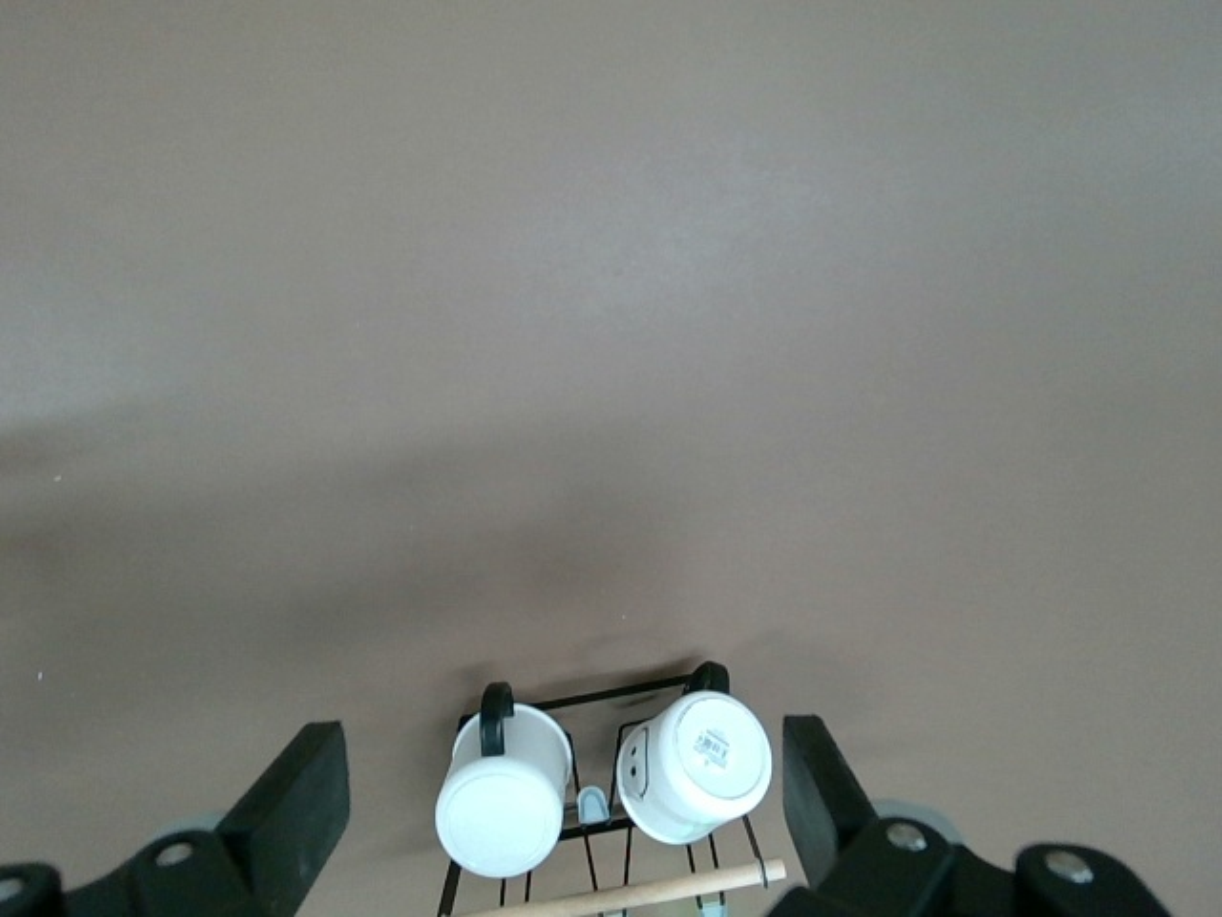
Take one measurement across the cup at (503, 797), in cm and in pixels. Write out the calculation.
Physical size: about 11.6 cm
Edges: (481, 873), (531, 707)
Apparent size = sqrt((531 - 481)^2 + (873 - 707)^2) = 173 px
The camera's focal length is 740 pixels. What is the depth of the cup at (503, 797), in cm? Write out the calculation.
Depth = focal length * physical size / apparent size = 740 * 11.6 / 173 = 49.6 cm
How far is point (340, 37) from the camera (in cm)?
54.3
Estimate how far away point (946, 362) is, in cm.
60.9
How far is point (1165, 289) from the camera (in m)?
0.606
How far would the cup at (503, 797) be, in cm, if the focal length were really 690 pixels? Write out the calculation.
Depth = focal length * physical size / apparent size = 690 * 11.6 / 173 = 46.3 cm
